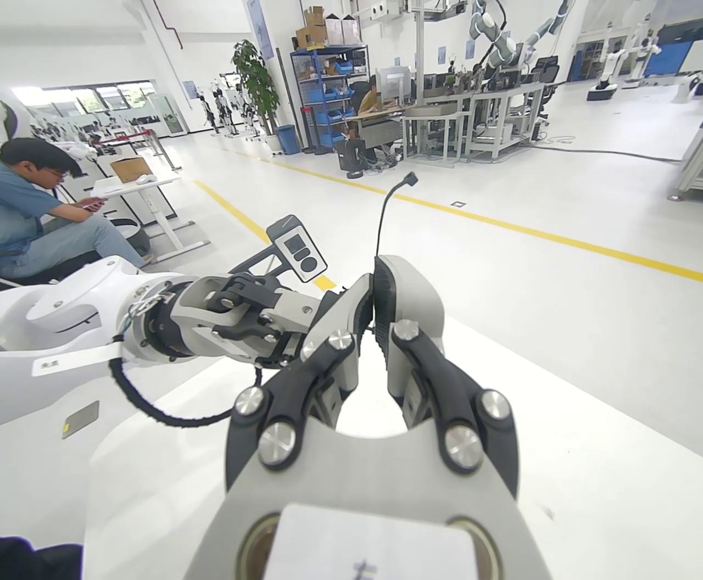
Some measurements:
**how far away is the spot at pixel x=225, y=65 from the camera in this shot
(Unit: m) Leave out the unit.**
5.68

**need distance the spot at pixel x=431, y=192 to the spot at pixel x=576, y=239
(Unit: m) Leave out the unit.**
1.50

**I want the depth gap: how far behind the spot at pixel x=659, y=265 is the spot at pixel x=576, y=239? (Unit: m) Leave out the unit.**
0.30

